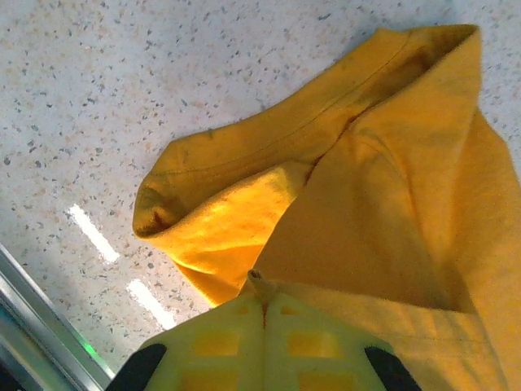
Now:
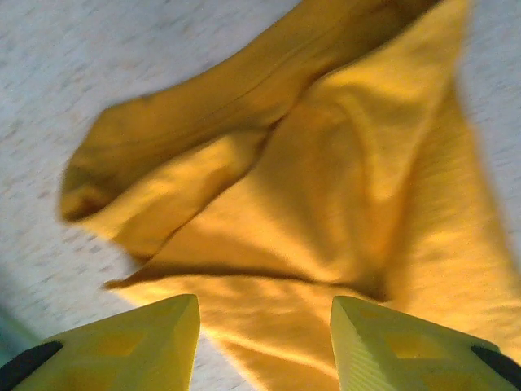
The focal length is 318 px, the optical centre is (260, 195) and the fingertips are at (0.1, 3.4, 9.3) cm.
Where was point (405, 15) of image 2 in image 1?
[428, 64]
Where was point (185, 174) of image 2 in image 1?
[242, 198]
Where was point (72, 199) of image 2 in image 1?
[145, 217]
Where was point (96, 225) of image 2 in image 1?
[163, 241]
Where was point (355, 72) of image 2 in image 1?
[388, 109]
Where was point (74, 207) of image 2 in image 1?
[146, 224]
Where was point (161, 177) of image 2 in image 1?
[223, 200]
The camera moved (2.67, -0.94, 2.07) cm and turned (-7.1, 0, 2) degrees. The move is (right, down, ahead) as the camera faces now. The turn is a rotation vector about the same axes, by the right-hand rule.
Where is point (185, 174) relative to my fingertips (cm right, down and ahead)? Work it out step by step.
In image 1: (242, 198)
Lens distortion: small
With the camera's turn undone = (242, 198) rotated by (7.1, 0, -2) degrees = (241, 159)
Disparity in x = 241 - 185 = 56 px
Pixels from centre = 241 - 260 = -19 px
Depth = (focal length * move right - pixels from centre * move ahead) / disparity = (318 * 2.67 - (-19) * 2.07) / 56 = (849.06 - (-39.33)) / 56 = 888.39 / 56 = 15.9 cm
Right of the camera = (x - centre x) * depth / focal length = (185 - 260) * 15.9 / 318 = -3.8 cm
Down from the camera = (y - centre y) * depth / focal length = (174 - 195) * 15.9 / 318 = -1.1 cm
Offset = (right, down, depth) - fingertips = (-3.8, -1.1, 15.9) - (0.1, 3.4, 9.3) = (-3.9, -4.5, 6.6) cm
Between the fingers? no
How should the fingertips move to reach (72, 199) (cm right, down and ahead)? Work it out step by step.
In image 1: (145, 217)
Lens distortion: small
With the camera's turn undone = (145, 217) rotated by (7.1, 0, -2) degrees = (145, 182)
Disparity in x = 145 - 72 = 73 px
Pixels from centre = 145 - 260 = -115 px
Depth = (focal length * move right - pixels from centre * move ahead) / disparity = (318 * 2.67 - (-115) * 2.07) / 73 = (849.06 - (-238.05)) / 73 = 1087.11 / 73 = 14.9 cm
Right of the camera = (x - centre x) * depth / focal length = (72 - 260) * 14.9 / 318 = -8.8 cm
Down from the camera = (y - centre y) * depth / focal length = (199 - 195) * 14.9 / 318 = 0.2 cm
Offset = (right, down, depth) - fingertips = (-8.8, 0.2, 14.9) - (0.1, 3.4, 9.3) = (-8.9, -3.2, 5.6) cm
Between the fingers? no
